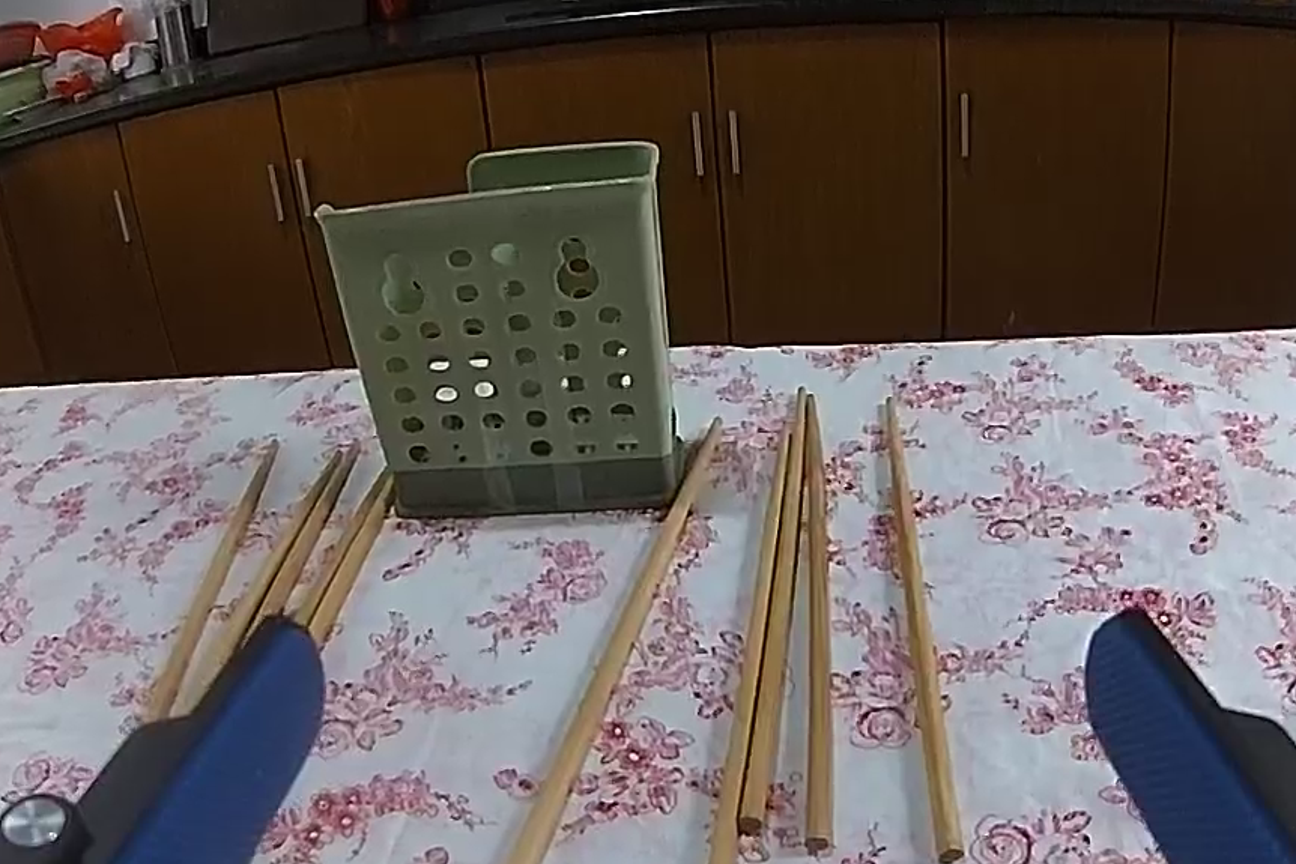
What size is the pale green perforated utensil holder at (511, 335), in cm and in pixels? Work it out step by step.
Physical size ≈ 15.3 cm
Opposite edges: (482, 155), (522, 513)
Size in the image = √((522 − 482)² + (513 − 155)²) = 360 px
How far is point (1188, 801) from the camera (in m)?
0.081
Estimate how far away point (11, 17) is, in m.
1.857
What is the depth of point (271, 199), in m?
1.500
